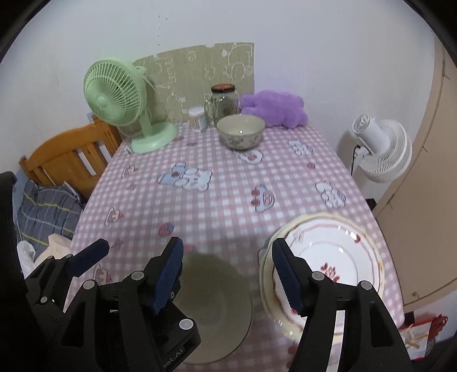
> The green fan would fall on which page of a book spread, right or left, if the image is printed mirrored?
right
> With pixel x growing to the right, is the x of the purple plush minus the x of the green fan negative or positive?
positive
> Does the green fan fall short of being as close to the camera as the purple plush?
no
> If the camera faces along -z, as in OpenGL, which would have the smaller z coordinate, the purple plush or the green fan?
the purple plush
